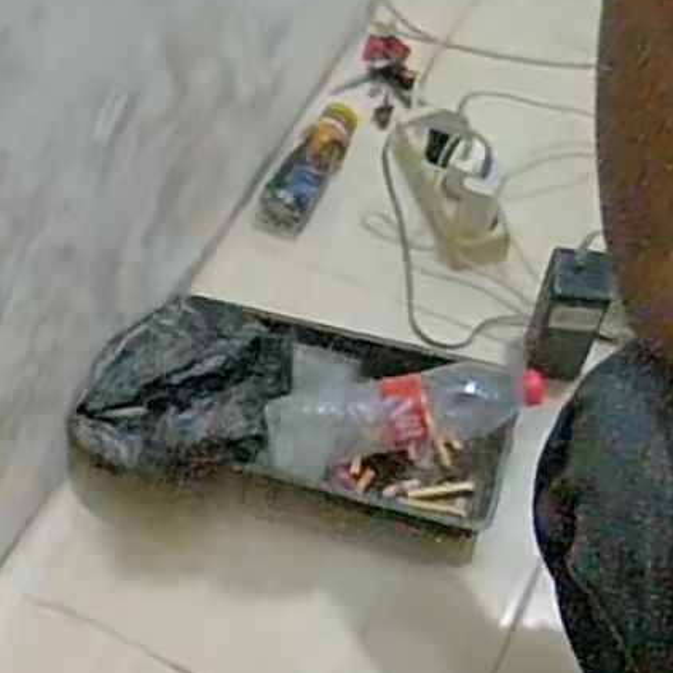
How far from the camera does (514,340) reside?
3.050 feet

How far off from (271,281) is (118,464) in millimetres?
277

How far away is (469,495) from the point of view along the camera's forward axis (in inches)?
32.93

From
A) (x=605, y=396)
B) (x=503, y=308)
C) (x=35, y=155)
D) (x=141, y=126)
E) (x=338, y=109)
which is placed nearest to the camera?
(x=605, y=396)

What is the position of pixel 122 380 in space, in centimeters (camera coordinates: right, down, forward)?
(-18.0, 3.7, 80.8)

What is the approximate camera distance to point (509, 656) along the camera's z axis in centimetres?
83.9

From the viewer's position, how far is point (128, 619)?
808 mm

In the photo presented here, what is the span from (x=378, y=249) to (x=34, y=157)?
1.354 ft

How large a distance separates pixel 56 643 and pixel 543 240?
0.66m

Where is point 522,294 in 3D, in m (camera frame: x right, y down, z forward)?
(0.179, -0.040, 0.946)

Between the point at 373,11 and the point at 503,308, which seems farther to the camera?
the point at 373,11

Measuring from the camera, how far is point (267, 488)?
2.655 feet

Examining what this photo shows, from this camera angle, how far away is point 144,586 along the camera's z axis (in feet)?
2.77

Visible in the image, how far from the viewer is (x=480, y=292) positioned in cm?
97.1

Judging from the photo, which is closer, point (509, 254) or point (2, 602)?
point (2, 602)

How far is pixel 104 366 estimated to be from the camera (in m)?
0.84

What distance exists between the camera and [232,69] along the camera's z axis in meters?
0.88

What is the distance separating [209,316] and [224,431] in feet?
0.37

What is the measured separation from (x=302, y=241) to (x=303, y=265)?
0.03 m

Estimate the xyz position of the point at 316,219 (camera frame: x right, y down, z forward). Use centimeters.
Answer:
(-2.1, -12.2, 102.8)

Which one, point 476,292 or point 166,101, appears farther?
point 476,292

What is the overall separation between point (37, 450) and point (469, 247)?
18.03 inches

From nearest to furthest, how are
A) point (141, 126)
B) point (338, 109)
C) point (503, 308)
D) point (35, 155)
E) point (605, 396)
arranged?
point (605, 396) < point (35, 155) < point (141, 126) < point (503, 308) < point (338, 109)
